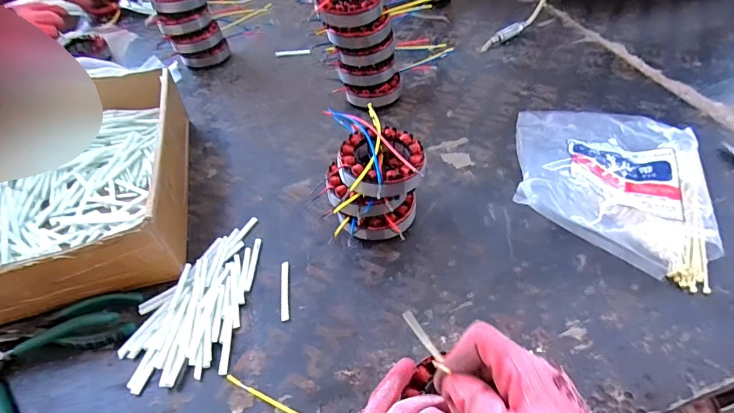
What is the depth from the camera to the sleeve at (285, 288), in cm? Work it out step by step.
Opposite edges: (285, 261), (285, 322)
Physical size across the line of sight ~ 6.1 cm
Apparent size = 322 - 261 = 61 px
Focal length ~ 420 px
Distance = focal length * physical size / apparent size = 420 * 6.1 / 61 = 42.0 cm
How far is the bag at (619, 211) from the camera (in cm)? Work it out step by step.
Opposite edges: (513, 199), (712, 200)
Physical size across the line of sight ~ 22.3 cm
Apparent size = sqrt((712 - 513)**2 + (200 - 199)**2) = 199 px
Distance = focal length * physical size / apparent size = 420 * 22.3 / 199 = 47.1 cm
